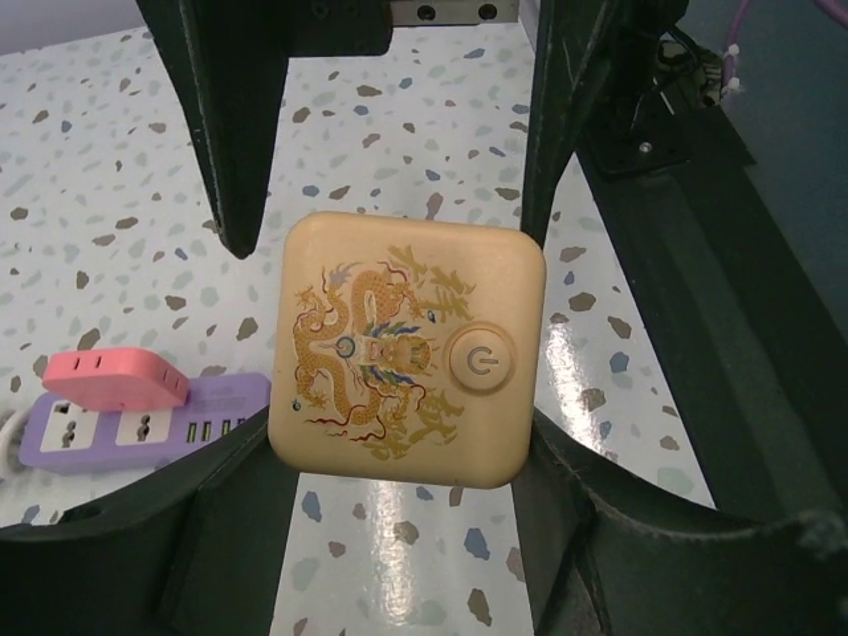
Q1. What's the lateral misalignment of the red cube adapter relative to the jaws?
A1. left by 16 cm

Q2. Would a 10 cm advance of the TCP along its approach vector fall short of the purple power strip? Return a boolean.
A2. false

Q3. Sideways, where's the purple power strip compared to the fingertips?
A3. left by 20 cm

